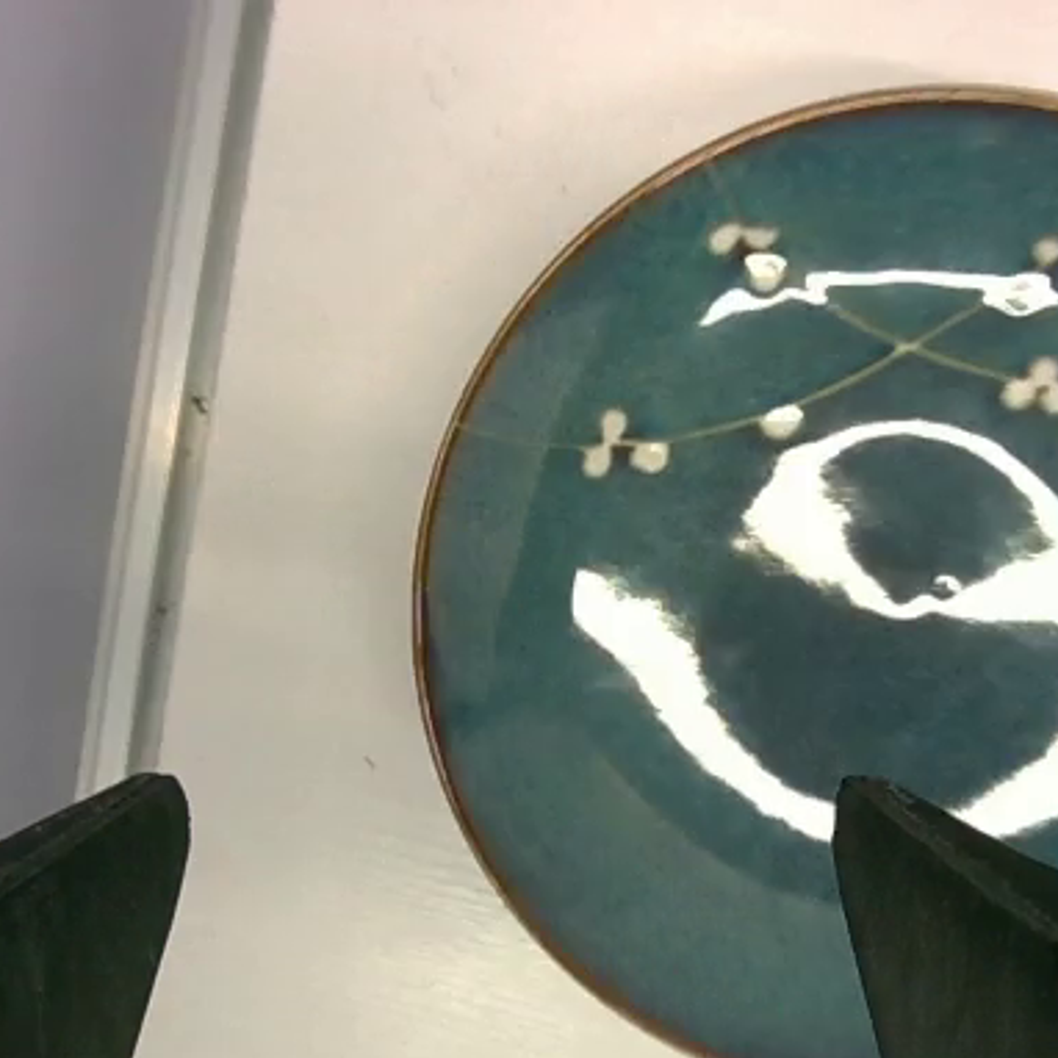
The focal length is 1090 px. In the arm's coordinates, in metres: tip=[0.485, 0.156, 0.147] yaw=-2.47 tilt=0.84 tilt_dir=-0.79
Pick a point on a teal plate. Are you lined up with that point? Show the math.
Teal plate: pixel (926, 583)
Spot straight below the gripper: (571, 729)
Offset right in the picture ≈ 0.081 m
Offset up in the picture ≈ 0.033 m
Picture right, in the arm's axes = (cos(yaw), sin(yaw)) = (cos(-2.47), sin(-2.47)) = (-0.783, -0.622)
Picture up, in the arm's axes = (-sin(yaw), cos(yaw)) = (0.622, -0.783)
Move = offset right × picture right + offset up × picture up = 0.081 × (-0.783, -0.622) + 0.033 × (0.622, -0.783) = (-0.043, -0.076) m
Goal = tip + move = (0.485, 0.156) + (-0.043, -0.076) = (0.442, 0.080) m
Length of the move = √((-0.043)² + (-0.076)²) = 0.087 m
Lined up (within 0.02 m)? 0.087 ≥ 0.02, so no
